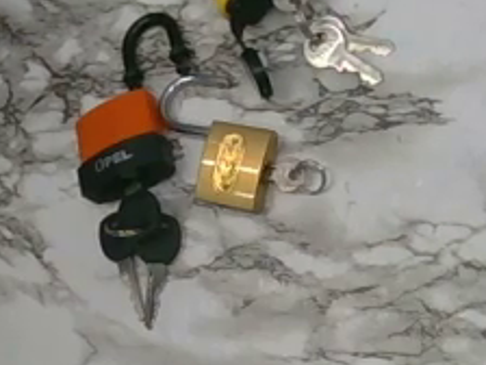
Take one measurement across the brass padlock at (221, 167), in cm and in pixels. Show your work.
Physical size: about 4.1 cm
Edges: (199, 198), (254, 126)
Size in pixels = sqrt((254 - 199)^2 + (198 - 126)^2) = 91 px
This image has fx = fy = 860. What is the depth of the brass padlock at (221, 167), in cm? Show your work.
Depth = focal length * physical size / size in pixels = 860 * 4.1 / 91 = 38.7 cm
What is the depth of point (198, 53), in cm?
40.9
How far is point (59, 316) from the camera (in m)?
0.43
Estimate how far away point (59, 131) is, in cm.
44.5
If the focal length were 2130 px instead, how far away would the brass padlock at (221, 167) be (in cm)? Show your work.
Depth = focal length * physical size / size in pixels = 2130 * 4.1 / 91 = 96.0 cm
